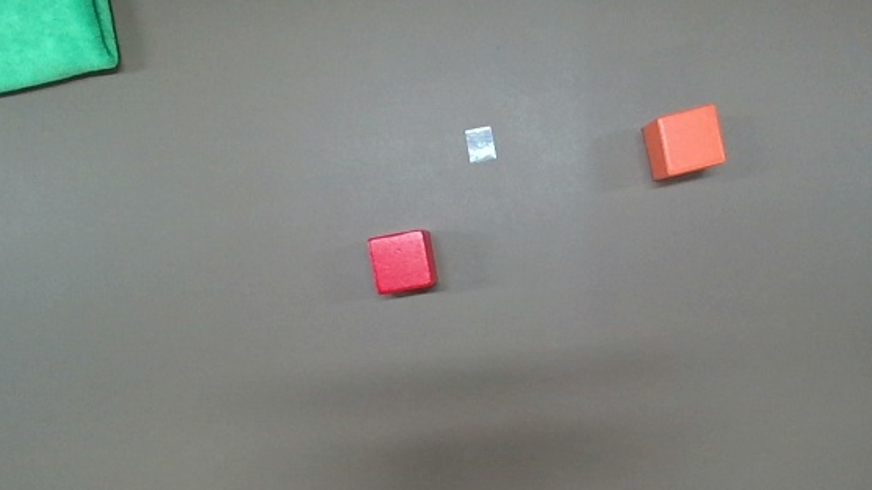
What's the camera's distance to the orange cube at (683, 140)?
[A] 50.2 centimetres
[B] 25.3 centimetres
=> A
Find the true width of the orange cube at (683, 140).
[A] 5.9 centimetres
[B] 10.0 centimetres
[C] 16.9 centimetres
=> A
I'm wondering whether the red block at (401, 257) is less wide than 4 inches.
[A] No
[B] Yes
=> B
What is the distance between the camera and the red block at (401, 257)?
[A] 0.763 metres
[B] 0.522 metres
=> B
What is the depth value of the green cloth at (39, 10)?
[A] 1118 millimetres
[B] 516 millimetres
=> B
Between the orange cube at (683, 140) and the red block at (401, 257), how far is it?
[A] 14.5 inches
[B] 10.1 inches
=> B
